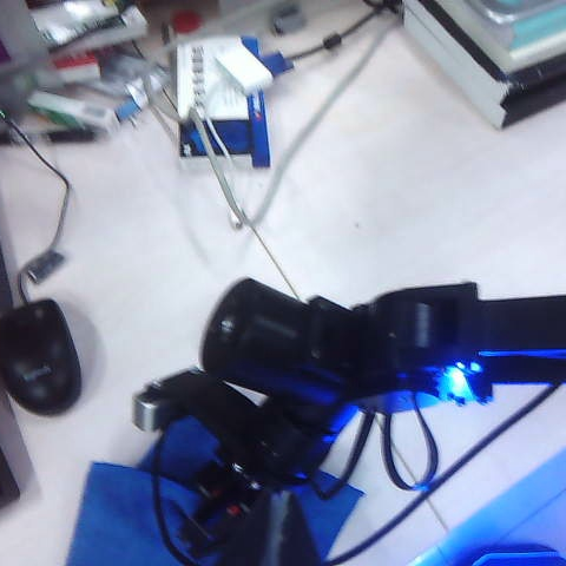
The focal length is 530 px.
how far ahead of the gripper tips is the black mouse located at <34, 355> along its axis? 301 mm
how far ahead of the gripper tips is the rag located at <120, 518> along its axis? 207 mm
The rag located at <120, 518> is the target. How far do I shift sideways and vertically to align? 153 mm to the left / 276 mm down
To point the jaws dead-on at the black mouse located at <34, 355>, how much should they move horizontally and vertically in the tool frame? 243 mm to the left / 193 mm down
